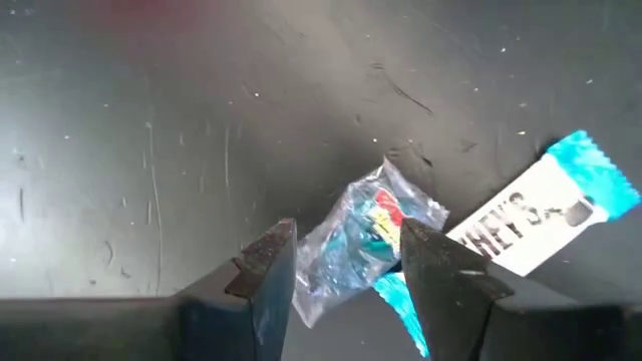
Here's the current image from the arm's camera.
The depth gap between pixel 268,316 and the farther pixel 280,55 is 0.067m.
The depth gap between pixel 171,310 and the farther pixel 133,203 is 0.111m.
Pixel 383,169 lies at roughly 0.131m from the camera.
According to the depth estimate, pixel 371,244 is 0.132m from the camera.
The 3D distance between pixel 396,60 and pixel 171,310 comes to 0.121m.
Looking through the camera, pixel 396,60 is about 0.128m away.
